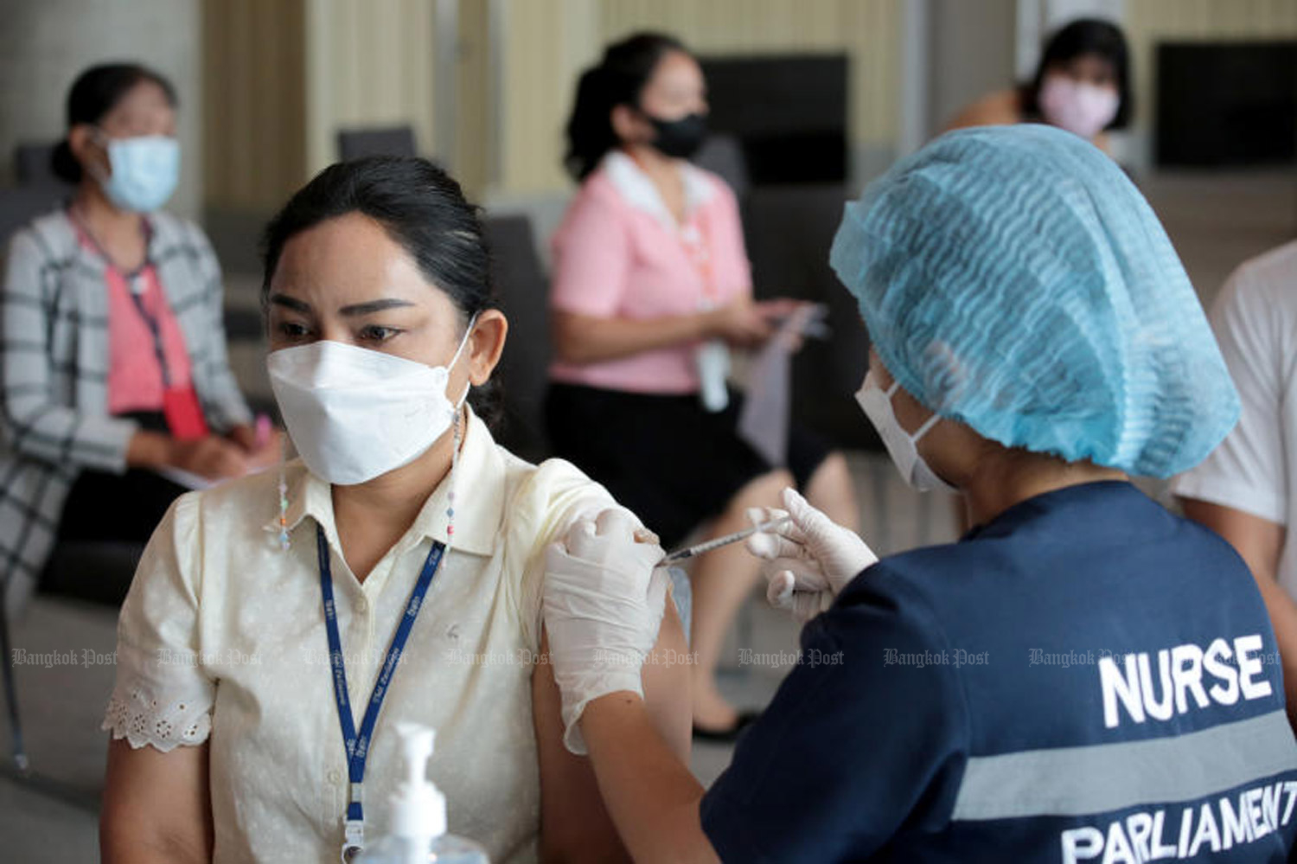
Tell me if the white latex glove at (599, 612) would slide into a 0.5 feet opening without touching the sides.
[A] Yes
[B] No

A

